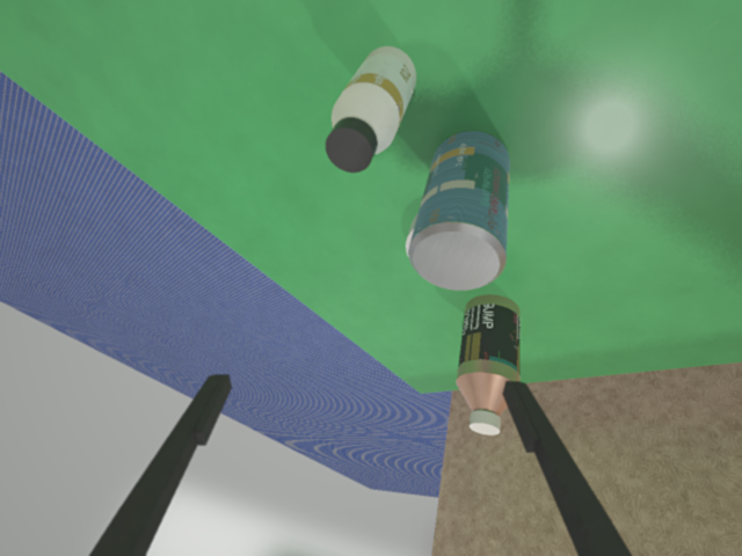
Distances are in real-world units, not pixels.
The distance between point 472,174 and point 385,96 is 80 mm.
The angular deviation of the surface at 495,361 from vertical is 0 deg.
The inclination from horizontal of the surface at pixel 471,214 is 90 deg.
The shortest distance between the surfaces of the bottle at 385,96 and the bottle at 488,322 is 252 mm.
